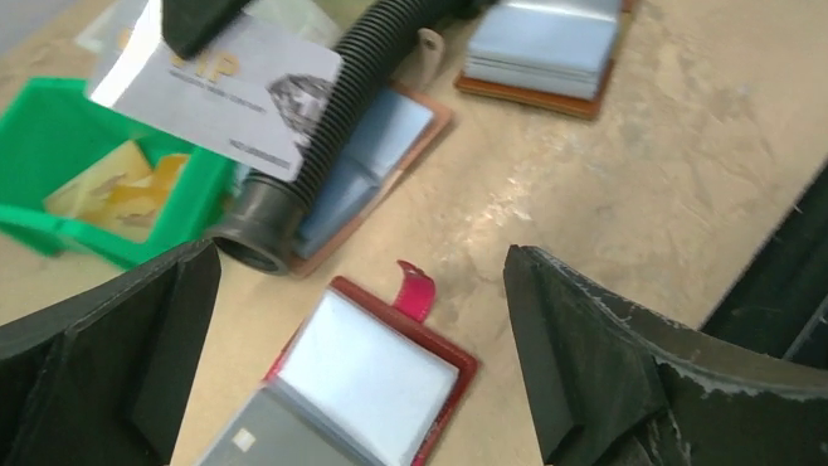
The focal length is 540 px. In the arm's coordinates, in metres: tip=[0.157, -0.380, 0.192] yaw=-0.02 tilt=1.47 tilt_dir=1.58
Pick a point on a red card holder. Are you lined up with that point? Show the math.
Red card holder: at (400, 315)
Where the gripper would land if lowered straight down: (454, 405)
Offset right in the image ≈ -0.028 m
Offset up in the image ≈ 0.050 m
Image right, in the arm's axes = (cos(yaw), sin(yaw)) = (cos(-0.02), sin(-0.02)) = (1.000, -0.020)
Image up, in the arm's axes = (-sin(yaw), cos(yaw)) = (0.020, 1.000)
Move = offset right × image right + offset up × image up = -0.028 × (1.000, -0.020) + 0.050 × (0.020, 1.000) = (-0.027, 0.051) m
Target = tip + move = (0.157, -0.380) + (-0.027, 0.051) = (0.130, -0.329) m
Length of the move = √((-0.027)² + 0.051²) = 0.058 m
Lined up (within 0.02 m)? 0.058 ≥ 0.02, so no
